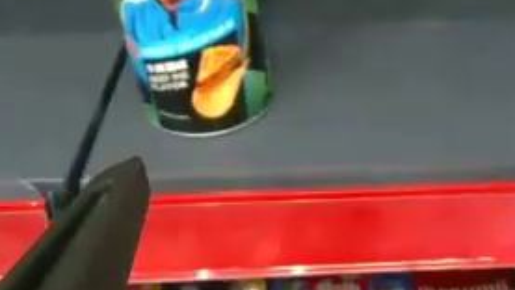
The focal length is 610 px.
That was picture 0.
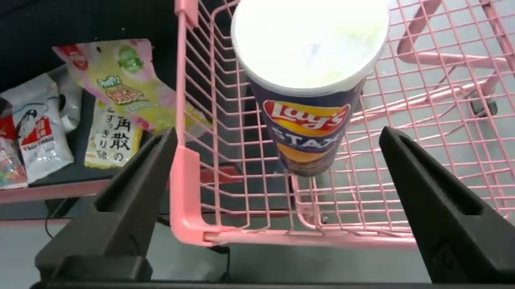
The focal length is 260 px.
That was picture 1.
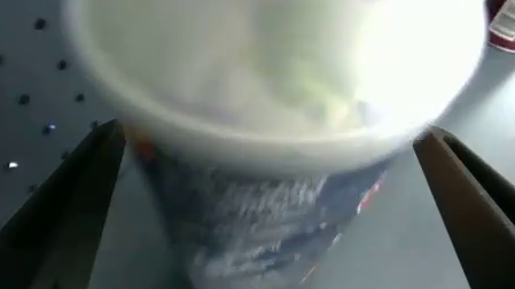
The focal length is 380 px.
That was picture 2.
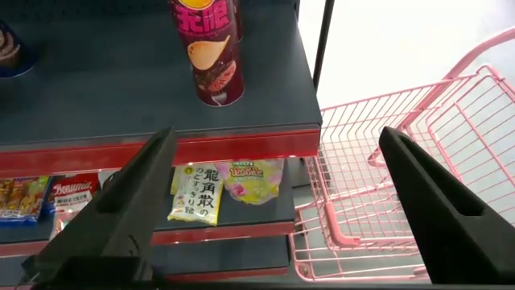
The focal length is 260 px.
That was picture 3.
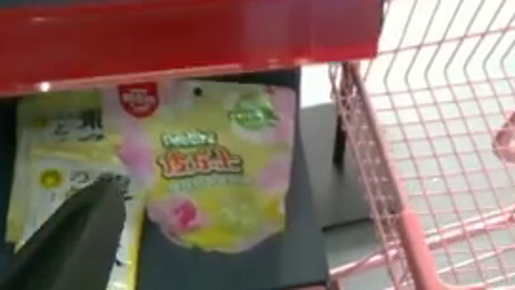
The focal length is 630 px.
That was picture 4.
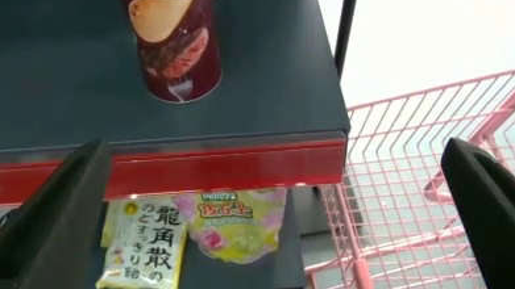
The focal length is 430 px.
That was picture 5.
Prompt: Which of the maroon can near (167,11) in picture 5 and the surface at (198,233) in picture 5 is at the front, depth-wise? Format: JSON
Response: {"answer": "maroon can near (167,11) in picture 5"}

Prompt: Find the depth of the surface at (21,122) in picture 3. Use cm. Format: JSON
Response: {"answer_cm": 35.6}

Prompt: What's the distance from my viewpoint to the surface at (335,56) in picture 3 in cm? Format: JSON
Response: {"answer_cm": 192.0}

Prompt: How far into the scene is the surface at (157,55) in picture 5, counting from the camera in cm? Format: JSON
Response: {"answer_cm": 30.4}

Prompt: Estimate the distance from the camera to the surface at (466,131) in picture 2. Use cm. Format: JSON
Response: {"answer_cm": 31.4}

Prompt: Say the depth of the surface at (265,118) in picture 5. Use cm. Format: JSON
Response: {"answer_cm": 33.8}

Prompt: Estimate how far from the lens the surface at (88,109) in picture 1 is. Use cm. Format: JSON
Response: {"answer_cm": 59.7}

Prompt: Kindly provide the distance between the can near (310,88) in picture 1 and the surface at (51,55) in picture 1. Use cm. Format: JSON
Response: {"answer_cm": 73.5}

